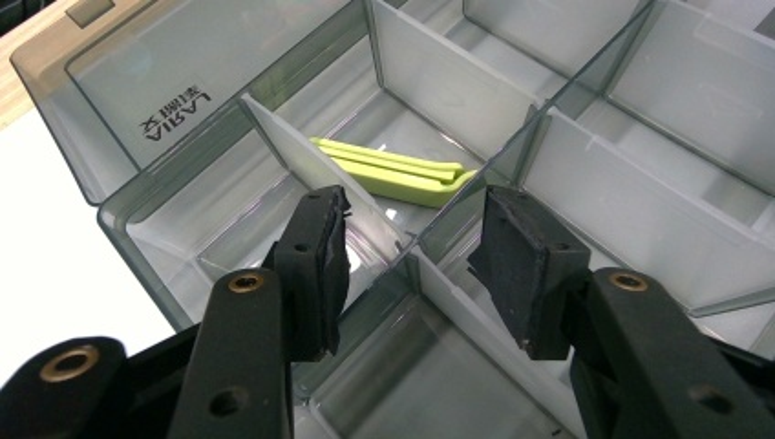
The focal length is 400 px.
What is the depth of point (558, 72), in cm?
15.1
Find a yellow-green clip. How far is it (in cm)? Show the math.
Position in the image: (421, 182)
Edges: (386, 196), (393, 155)
Span in the image = √((393 - 386)² + (196 - 155)²) = 42 px
Physical span ≈ 1.4 cm
Depth = focal length × physical span / span in the image = 400 × 1.4 / 42 = 13.3 cm
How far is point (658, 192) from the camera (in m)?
0.089
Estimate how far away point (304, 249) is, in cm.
6.8
